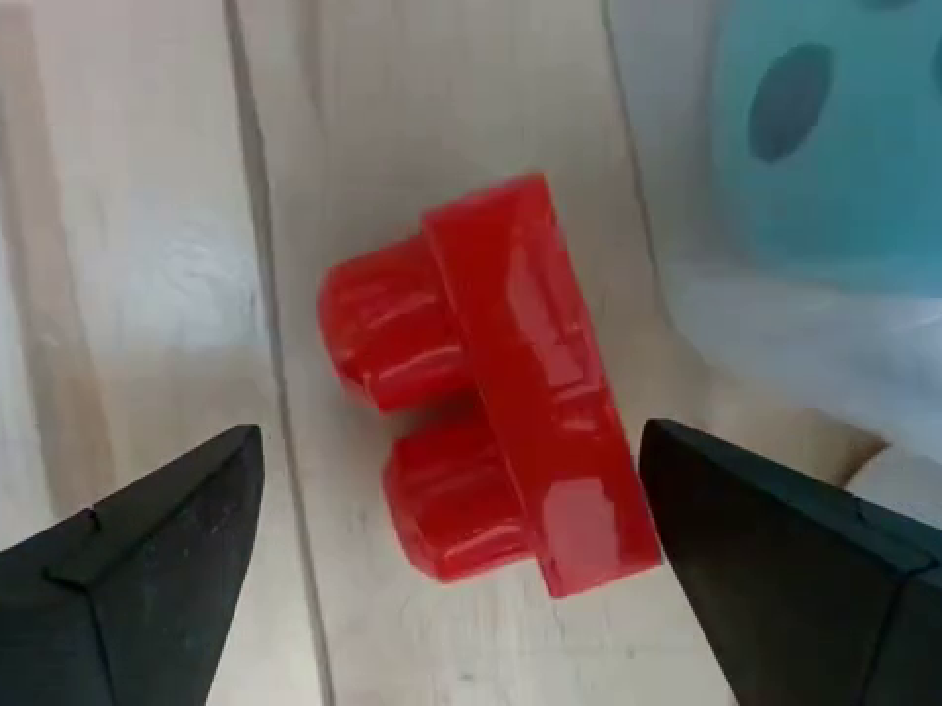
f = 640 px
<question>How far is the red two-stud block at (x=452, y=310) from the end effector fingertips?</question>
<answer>Around 0.029 meters</answer>
